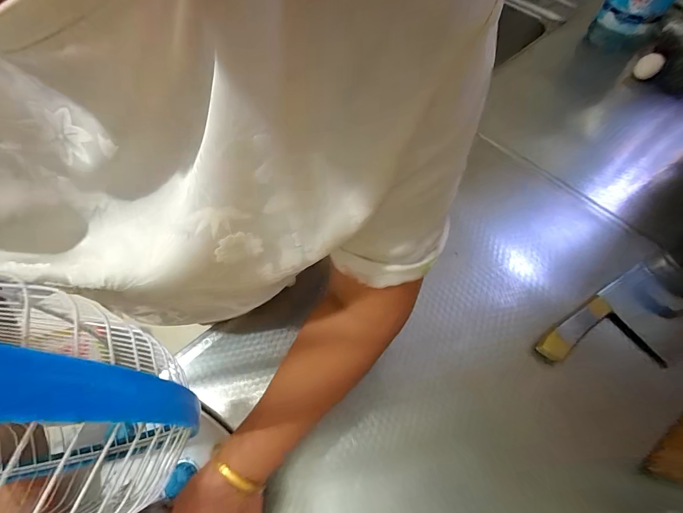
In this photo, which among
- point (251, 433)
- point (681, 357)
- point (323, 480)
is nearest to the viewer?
point (251, 433)

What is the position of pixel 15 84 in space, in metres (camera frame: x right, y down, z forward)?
(-0.131, -0.069, 0.133)

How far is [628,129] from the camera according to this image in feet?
3.242

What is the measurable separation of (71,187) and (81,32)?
3.76 inches

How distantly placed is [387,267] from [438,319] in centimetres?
41.3

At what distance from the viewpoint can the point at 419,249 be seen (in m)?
0.229

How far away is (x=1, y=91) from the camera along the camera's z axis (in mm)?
132

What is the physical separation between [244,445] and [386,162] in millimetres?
281

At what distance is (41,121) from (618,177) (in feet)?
3.939

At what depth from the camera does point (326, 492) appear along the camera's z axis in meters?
0.385

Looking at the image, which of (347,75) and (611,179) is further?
(611,179)

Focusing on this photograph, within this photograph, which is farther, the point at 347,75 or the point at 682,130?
the point at 682,130

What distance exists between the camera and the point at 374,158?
0.158 m

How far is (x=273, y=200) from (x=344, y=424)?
1.159 feet

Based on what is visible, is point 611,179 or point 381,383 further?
point 611,179

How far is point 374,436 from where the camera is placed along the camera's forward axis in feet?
1.351

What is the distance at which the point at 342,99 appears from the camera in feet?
0.474

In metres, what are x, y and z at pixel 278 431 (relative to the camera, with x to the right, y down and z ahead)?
(-0.058, 0.161, 0.304)

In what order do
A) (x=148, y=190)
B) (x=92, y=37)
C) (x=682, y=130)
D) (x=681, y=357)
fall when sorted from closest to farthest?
1. (x=92, y=37)
2. (x=148, y=190)
3. (x=681, y=357)
4. (x=682, y=130)

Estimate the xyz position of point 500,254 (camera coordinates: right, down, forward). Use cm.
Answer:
(31.9, -0.3, 67.7)

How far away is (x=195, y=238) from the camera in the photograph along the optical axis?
0.161 metres

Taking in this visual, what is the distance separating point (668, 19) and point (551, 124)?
26.5cm

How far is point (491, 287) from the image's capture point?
662 millimetres
